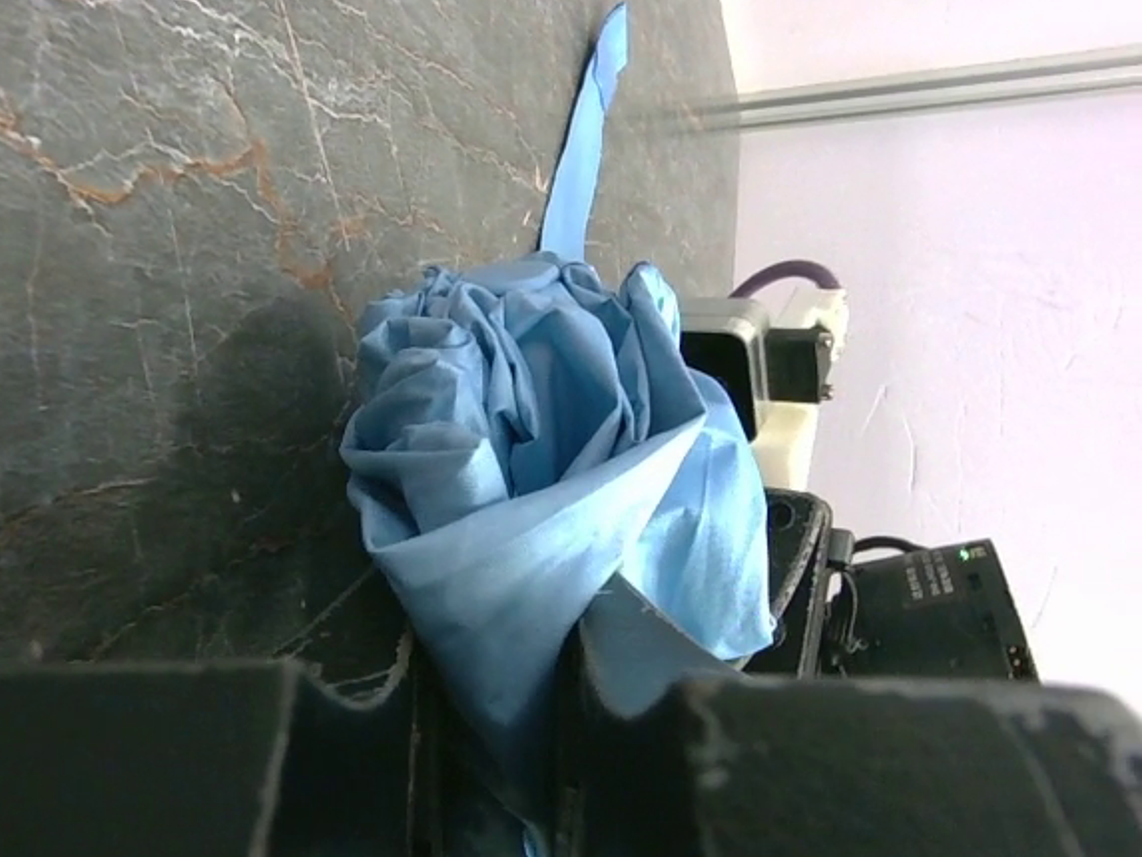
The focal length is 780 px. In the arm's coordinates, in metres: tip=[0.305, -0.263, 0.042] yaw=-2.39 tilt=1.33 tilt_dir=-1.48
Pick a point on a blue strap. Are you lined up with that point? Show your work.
Blue strap: pixel (572, 190)
Where the gripper would land if lowered straight down: (505, 529)
Error right in the picture ≈ 0.139 m
Error up in the picture ≈ 0.109 m
Picture right, in the arm's axes = (cos(yaw), sin(yaw)) = (cos(-2.39), sin(-2.39)) = (-0.731, -0.683)
Picture up, in the arm's axes = (-sin(yaw), cos(yaw)) = (0.683, -0.731)
Move = error right × picture right + error up × picture up = 0.139 × (-0.731, -0.683) + 0.109 × (0.683, -0.731) = (-0.027, -0.175) m
Target = tip + move = (0.305, -0.263) + (-0.027, -0.175) = (0.278, -0.438) m
Distance to move = √((-0.027)² + (-0.175)²) = 0.177 m
Lined up (within 0.02 m)? 0.177 ≥ 0.02, so no
